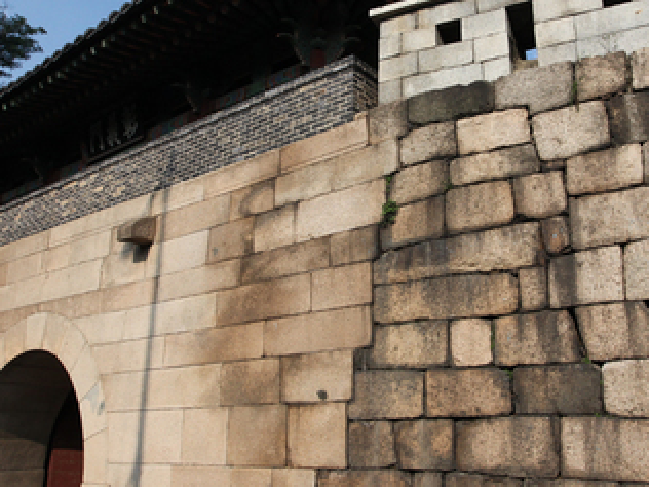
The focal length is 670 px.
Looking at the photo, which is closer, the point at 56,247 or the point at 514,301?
the point at 514,301

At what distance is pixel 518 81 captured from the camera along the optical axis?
4.48 meters

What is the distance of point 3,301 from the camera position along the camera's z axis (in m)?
8.31

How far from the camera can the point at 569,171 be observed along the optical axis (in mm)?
4108

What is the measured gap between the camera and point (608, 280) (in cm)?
379

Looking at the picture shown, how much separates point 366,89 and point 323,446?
9.26 feet

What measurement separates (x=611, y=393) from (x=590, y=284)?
62 centimetres

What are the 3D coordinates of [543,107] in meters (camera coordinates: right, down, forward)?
(1.47, -0.91, 4.32)

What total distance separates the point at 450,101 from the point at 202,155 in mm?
2720

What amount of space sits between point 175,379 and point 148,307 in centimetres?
81

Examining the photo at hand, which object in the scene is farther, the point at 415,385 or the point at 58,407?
the point at 58,407

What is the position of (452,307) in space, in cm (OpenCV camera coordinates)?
(85, 41, 434)

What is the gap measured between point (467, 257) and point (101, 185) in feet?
15.3

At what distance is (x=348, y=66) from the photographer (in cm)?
546

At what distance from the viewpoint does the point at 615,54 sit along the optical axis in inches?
164

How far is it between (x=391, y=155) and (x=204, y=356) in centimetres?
231

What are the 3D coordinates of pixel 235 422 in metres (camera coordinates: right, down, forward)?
(-0.67, 1.37, 5.35)

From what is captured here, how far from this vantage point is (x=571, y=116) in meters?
4.19

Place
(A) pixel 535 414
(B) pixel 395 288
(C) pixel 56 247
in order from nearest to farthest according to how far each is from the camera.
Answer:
(A) pixel 535 414 → (B) pixel 395 288 → (C) pixel 56 247

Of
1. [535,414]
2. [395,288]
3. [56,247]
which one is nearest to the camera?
[535,414]

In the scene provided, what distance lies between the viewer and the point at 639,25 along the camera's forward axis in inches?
164

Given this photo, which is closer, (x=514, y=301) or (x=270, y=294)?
(x=514, y=301)

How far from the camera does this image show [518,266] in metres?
4.14
